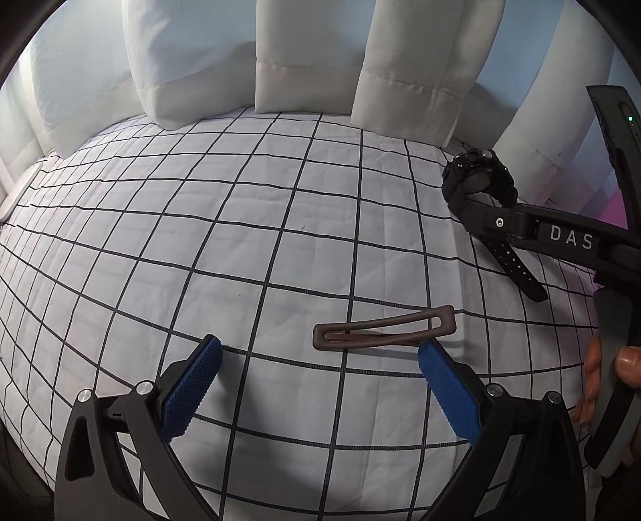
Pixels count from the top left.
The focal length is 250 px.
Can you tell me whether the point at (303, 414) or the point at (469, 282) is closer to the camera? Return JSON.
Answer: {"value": "point at (303, 414)"}
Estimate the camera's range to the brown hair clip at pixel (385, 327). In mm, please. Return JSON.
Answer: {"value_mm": 124}
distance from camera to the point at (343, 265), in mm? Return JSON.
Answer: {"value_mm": 143}
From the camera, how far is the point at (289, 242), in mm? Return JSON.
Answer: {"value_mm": 148}
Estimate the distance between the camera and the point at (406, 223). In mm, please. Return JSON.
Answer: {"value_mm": 164}
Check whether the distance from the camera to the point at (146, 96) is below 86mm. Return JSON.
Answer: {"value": false}
